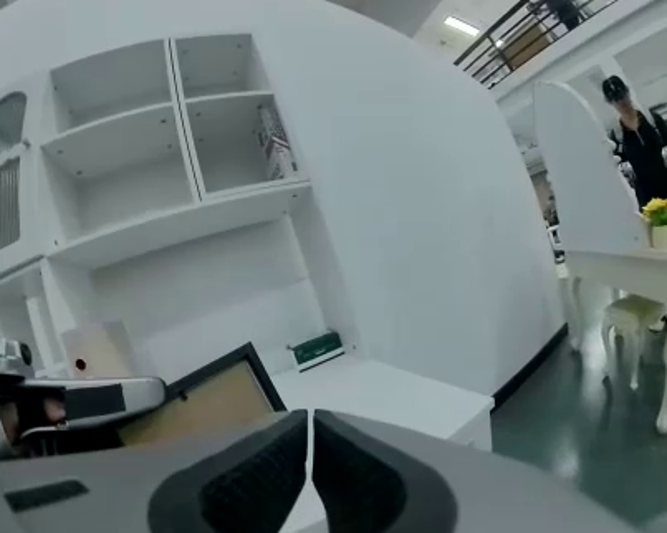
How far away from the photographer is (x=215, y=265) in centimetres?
77.1

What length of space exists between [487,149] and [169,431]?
1.950 metres

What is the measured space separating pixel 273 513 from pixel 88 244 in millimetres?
671

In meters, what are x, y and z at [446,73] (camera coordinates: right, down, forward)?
(0.793, -1.334, 1.456)

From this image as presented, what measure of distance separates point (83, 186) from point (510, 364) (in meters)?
2.204

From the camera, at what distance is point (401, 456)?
0.062 metres

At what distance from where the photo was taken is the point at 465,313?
1.151 metres

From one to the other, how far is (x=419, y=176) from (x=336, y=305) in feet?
2.572

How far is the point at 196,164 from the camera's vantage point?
546 mm

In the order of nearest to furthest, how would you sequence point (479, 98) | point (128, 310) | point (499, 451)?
1. point (128, 310)
2. point (499, 451)
3. point (479, 98)

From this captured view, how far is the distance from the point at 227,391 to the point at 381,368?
483mm

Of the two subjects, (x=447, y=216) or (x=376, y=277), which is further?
(x=447, y=216)

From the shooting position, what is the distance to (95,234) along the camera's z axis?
42.0 cm

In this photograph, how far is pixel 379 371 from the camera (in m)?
0.582

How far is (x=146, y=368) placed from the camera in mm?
632

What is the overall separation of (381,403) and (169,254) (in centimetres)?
75.2

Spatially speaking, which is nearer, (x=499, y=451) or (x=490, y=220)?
(x=499, y=451)

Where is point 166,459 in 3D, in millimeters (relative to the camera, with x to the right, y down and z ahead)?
(-45, 53, 48)

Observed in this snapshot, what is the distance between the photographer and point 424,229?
1.106 meters

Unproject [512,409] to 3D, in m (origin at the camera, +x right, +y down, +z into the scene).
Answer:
(1.048, 0.791, 1.151)

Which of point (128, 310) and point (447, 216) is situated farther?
point (447, 216)

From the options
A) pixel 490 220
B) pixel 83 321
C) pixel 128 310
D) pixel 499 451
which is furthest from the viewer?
pixel 490 220

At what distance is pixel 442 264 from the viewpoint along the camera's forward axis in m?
1.125
